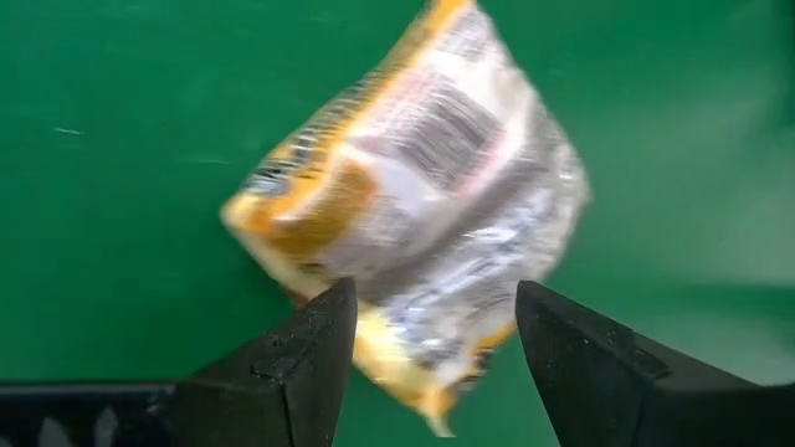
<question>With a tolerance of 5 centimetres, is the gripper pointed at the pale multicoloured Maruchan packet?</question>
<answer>yes</answer>
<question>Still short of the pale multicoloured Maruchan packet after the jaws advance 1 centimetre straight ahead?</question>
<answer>yes</answer>
